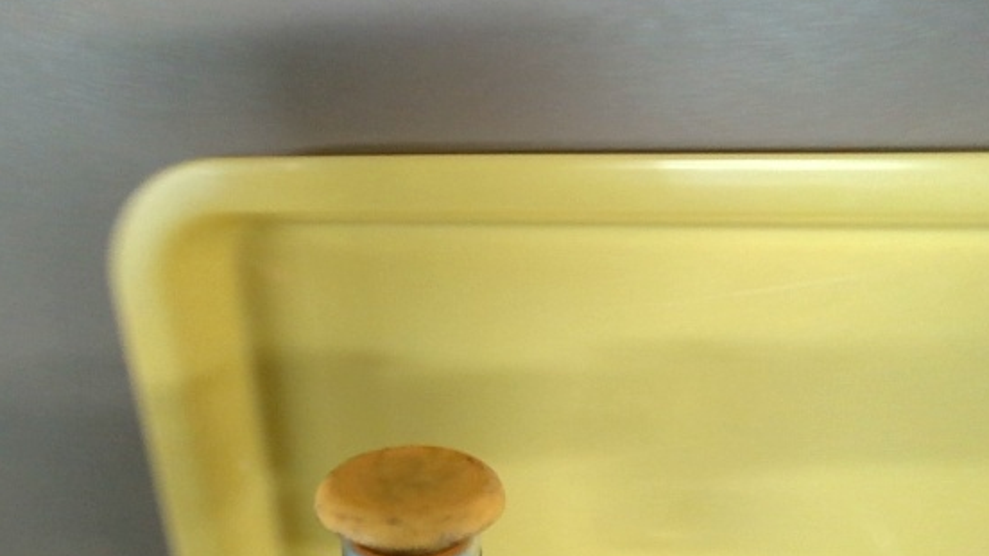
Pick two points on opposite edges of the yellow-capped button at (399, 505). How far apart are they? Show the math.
Physical size ~ 3.7 cm
Opposite edges: (314, 505), (504, 505)
Size in pixels = 504 - 314 = 190 px
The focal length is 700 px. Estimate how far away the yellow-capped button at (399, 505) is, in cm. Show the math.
Distance from the camera = focal length * physical size / size in pixels = 700 * 3.7 / 190 = 13.6 cm
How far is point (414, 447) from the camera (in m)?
0.154
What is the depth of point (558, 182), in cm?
17.7
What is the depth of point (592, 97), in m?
0.187
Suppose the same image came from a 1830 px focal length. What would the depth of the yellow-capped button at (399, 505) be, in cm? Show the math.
Distance from the camera = focal length * physical size / size in pixels = 1830 * 3.7 / 190 = 35.6 cm
